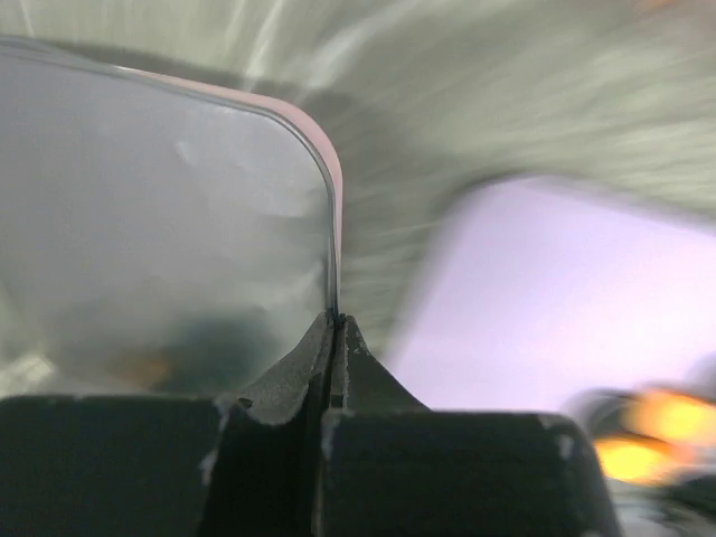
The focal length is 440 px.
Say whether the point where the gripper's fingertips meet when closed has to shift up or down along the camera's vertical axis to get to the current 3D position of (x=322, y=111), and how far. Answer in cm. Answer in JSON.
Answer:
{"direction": "up", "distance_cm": 8.8}

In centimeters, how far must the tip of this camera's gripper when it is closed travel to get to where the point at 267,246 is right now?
8.4

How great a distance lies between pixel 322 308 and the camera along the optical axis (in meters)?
0.241

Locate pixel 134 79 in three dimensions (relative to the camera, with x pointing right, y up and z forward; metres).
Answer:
(-0.089, 0.077, 0.175)

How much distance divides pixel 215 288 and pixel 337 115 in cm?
10.6

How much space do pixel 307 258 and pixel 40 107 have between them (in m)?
0.129

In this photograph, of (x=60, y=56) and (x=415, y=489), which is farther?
(x=60, y=56)

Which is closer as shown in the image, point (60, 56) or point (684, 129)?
point (60, 56)

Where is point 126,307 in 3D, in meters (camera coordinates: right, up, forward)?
(-0.121, -0.019, 0.229)

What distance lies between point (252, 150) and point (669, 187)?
0.733 feet

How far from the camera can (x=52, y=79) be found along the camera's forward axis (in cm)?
17.1

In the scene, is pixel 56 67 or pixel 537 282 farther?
pixel 537 282

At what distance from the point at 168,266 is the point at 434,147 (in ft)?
0.471

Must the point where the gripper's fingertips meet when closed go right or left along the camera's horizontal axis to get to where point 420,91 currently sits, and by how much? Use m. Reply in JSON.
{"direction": "right", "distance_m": 0.034}

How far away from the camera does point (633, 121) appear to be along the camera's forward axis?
0.215 m

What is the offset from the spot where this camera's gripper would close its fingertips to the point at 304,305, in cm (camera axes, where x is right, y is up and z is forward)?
(-2.2, -0.1, 8.9)

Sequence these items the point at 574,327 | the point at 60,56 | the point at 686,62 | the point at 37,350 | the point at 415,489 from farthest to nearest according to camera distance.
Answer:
the point at 574,327 → the point at 37,350 → the point at 686,62 → the point at 60,56 → the point at 415,489

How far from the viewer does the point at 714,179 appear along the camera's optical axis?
0.787ft

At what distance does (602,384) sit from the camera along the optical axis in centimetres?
31.7

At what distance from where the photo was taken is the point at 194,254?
21.6 centimetres

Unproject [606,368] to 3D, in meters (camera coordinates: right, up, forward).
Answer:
(0.178, -0.069, 0.309)

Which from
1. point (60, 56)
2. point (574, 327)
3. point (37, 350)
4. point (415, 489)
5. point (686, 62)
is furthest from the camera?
point (574, 327)

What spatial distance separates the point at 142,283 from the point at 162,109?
0.090m

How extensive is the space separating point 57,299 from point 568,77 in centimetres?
27.3

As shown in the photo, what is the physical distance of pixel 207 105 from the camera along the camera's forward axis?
0.182 meters

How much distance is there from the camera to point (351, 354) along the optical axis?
0.105 metres

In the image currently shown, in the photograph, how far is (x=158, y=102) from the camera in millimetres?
179
